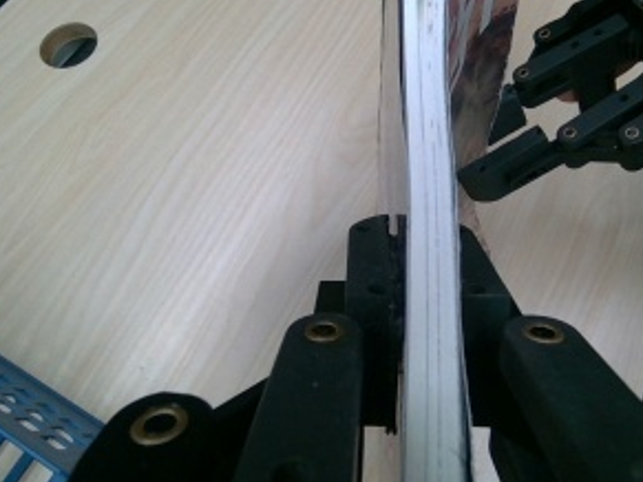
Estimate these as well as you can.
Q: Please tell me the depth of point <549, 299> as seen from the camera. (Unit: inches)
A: Estimated at 12.2 inches.
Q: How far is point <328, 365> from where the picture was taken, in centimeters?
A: Maybe 6.7 centimeters.
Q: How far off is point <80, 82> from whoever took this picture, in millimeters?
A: I'd estimate 416 millimeters.
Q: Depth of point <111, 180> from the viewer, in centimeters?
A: It's about 37.9 centimeters away.
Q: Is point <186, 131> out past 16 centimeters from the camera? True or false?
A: True
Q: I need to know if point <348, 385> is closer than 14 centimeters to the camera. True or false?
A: True
